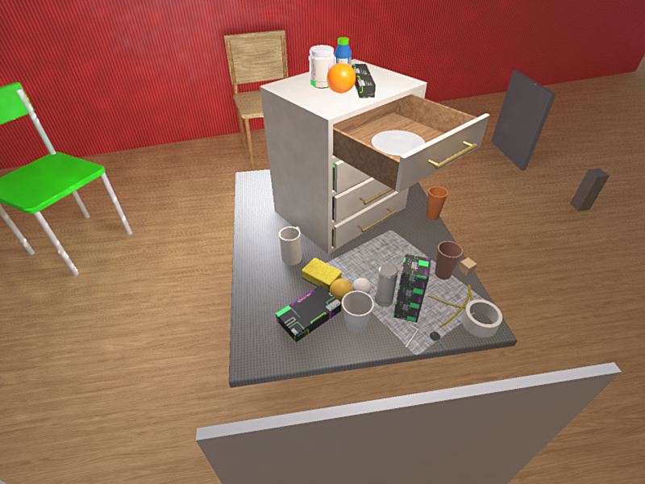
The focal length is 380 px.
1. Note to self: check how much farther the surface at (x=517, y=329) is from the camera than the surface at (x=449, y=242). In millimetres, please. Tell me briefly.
Something like 620mm.
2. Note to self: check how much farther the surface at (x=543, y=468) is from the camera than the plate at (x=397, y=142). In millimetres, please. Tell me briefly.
Something like 248mm.
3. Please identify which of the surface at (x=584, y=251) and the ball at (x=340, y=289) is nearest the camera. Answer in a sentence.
Pretty sure it's the ball at (x=340, y=289).
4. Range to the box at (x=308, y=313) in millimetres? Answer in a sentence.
The depth is 1049mm.
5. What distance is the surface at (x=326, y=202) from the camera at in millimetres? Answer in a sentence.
The camera is 1143mm from the surface at (x=326, y=202).
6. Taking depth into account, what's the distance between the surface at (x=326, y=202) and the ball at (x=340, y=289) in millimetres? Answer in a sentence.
That's roughly 265mm.
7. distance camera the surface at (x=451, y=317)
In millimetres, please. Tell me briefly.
1072mm.
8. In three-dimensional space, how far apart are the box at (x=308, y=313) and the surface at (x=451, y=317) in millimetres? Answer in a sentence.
I'd say 407mm.
